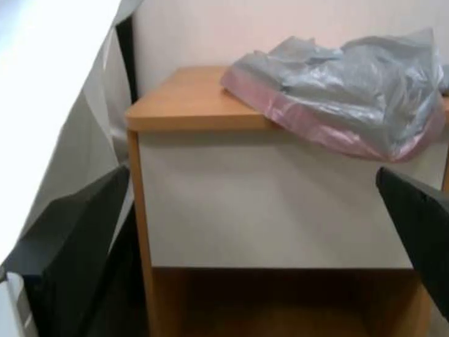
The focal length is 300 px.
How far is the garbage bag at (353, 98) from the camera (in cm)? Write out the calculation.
Real size ~ 18.4 cm
Edges: (247, 104), (440, 94)
Size in pixels = sqrt((440 - 247)**2 + (104 - 94)**2) = 193 px
Depth = focal length * real size / size in pixels = 300 * 18.4 / 193 = 28.6 cm
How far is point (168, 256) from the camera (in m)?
0.38
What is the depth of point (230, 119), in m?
0.31
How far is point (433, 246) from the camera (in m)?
0.09
